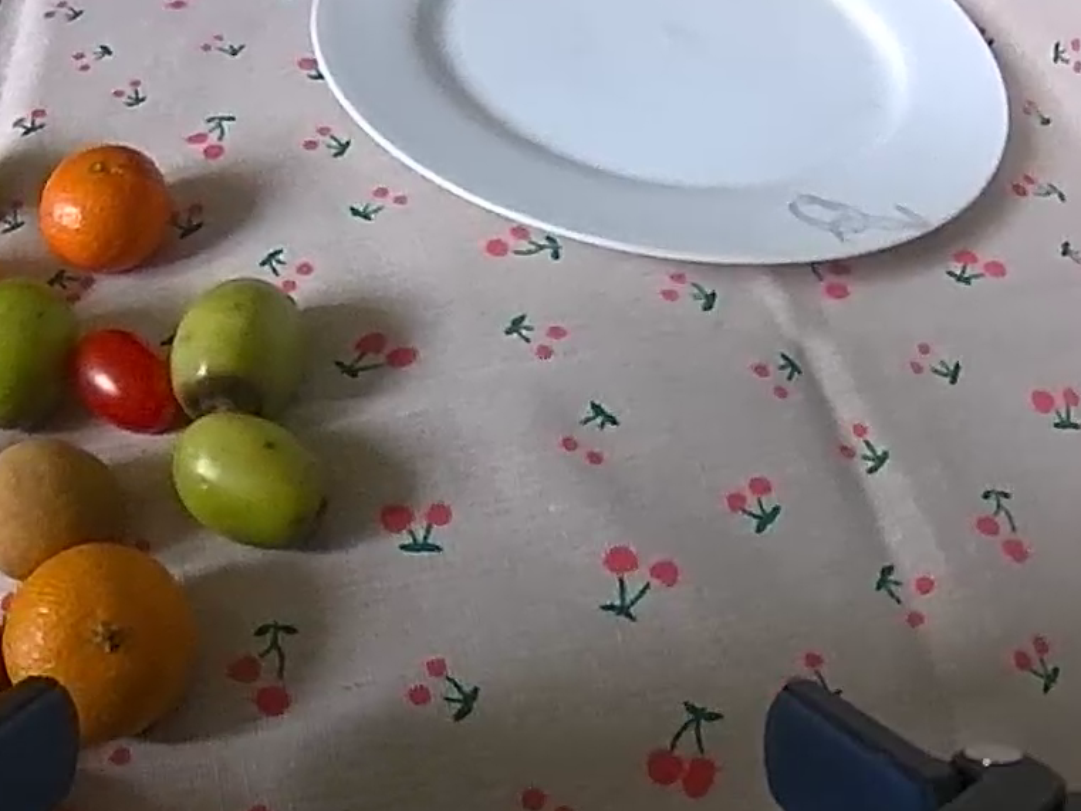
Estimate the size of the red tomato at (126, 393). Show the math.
Physical size ≈ 2.2 cm
Edges: (120, 329), (130, 430)
Size in pixels = sqrt((130 - 120)^2 + (430 - 329)^2) = 101 px
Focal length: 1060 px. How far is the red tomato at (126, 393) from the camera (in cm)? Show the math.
Depth = focal length * physical size / size in pixels = 1060 * 2.2 / 101 = 23.1 cm
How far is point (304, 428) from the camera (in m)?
0.22
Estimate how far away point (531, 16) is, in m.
0.30
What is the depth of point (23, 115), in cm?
28.3
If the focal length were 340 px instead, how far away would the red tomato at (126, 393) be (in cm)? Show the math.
Depth = focal length * physical size / size in pixels = 340 * 2.2 / 101 = 7.4 cm
